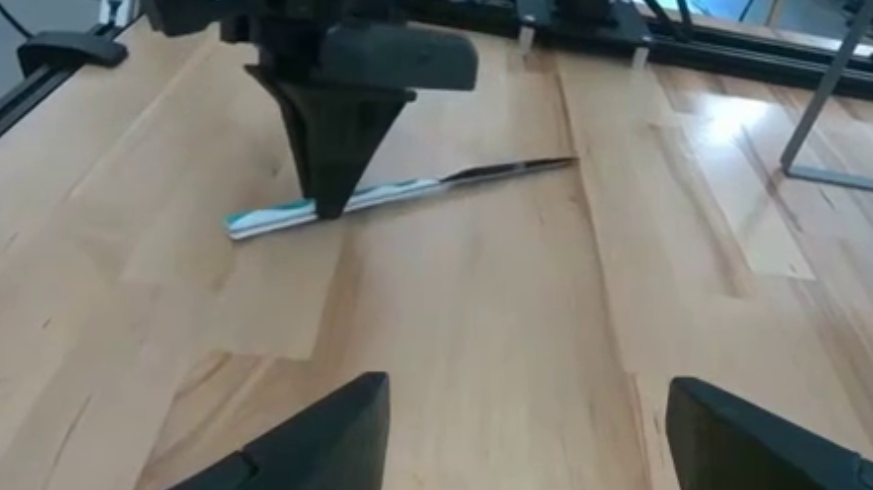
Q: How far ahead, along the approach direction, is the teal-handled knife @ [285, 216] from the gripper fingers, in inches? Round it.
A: 9in
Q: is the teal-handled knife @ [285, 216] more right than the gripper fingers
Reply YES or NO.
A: NO
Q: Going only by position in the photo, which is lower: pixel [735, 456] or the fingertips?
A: pixel [735, 456]
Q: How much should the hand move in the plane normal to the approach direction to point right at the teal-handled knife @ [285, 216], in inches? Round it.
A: left by 4in and down by 1in
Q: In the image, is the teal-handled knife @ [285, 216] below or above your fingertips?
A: above
